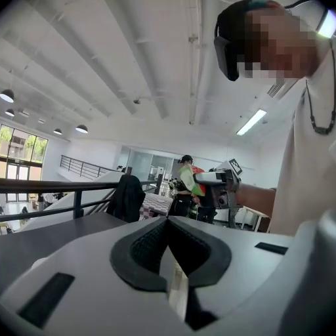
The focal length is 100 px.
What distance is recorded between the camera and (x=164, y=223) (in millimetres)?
97

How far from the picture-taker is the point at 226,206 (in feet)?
0.84

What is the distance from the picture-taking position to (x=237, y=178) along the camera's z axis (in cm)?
25.7

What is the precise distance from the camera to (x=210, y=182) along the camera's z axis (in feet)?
0.80

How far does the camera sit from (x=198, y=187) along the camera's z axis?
0.803 feet

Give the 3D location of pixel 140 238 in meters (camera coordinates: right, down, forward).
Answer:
(-0.021, 0.053, 0.064)

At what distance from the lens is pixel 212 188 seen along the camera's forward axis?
10.87 inches

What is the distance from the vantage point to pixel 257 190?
25.5 centimetres

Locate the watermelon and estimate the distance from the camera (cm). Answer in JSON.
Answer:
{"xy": [189, 179], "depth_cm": 25.1}

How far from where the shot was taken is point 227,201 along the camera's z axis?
0.26 m

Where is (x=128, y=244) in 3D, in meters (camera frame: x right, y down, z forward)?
(-0.027, 0.052, 0.054)
